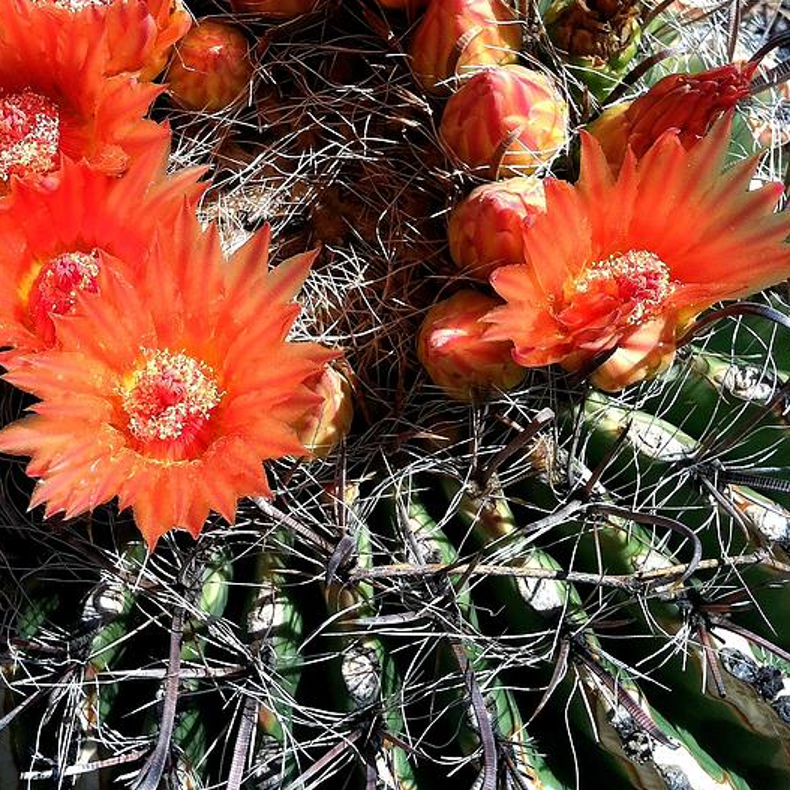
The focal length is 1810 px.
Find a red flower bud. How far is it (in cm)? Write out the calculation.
Location: (672, 110)
Edge pixels: (600, 143), (756, 72)
Size in pixels = √((756 - 600)² + (143 - 72)²) = 171 px
Real size ≈ 2.9 cm
Depth = focal length · real size / size in pixels = 1810 · 2.9 / 171 = 30.7 cm
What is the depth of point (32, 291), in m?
0.29
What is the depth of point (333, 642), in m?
0.31
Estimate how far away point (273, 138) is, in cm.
32.9
